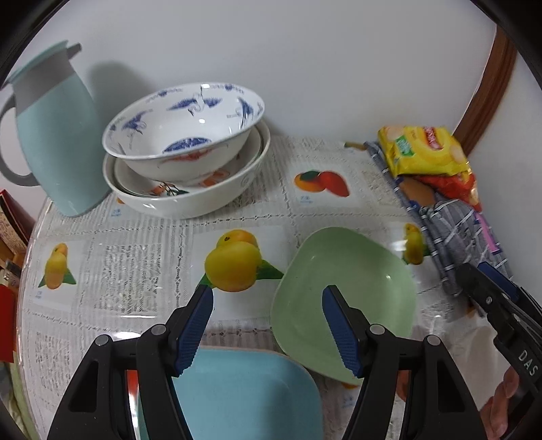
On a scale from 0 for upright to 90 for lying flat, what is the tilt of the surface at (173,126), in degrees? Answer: 43°
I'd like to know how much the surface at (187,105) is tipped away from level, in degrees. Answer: 65°
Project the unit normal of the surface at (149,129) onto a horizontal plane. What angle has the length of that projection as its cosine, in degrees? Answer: 29°
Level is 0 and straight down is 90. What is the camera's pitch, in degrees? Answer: 54°
